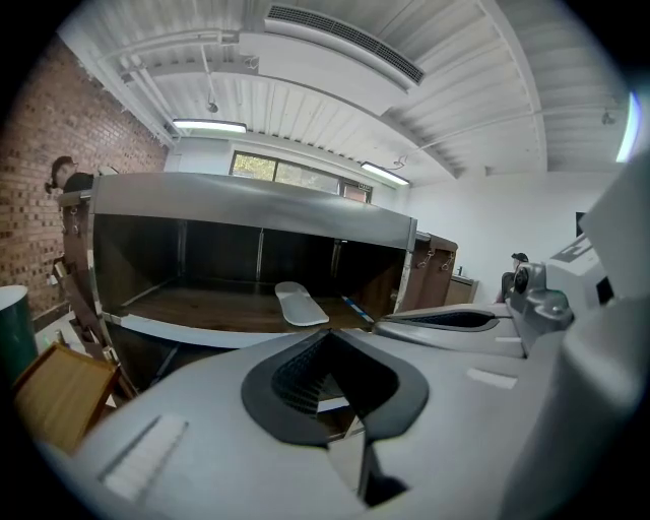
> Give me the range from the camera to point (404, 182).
Looks like 2.933 m.
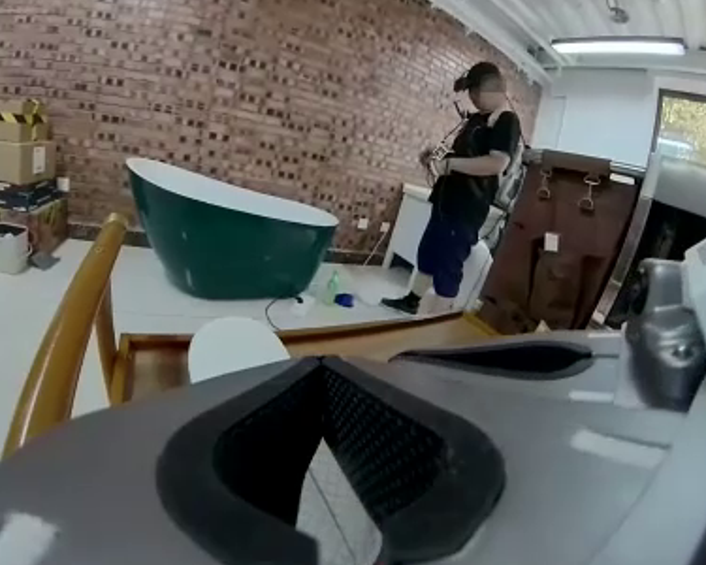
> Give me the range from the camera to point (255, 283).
Looks like 1.546 m.
